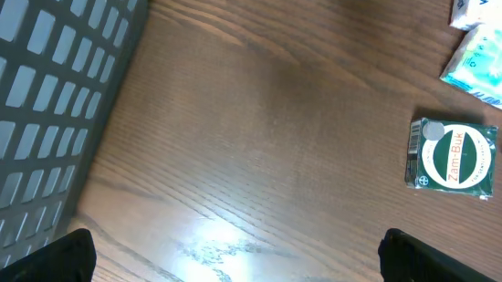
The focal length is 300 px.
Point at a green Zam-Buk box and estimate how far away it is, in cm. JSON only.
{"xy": [452, 146], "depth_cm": 25.6}
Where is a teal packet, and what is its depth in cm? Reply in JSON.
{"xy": [484, 69], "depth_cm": 25.2}
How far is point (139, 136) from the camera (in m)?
0.32
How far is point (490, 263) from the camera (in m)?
0.27
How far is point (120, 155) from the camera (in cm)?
32.2
